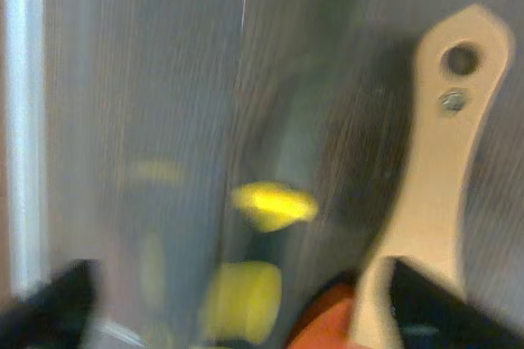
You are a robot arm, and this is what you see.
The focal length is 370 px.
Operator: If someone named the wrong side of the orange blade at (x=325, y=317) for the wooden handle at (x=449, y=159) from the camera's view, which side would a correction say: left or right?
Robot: right
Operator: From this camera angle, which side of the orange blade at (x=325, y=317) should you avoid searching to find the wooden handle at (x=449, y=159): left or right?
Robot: left
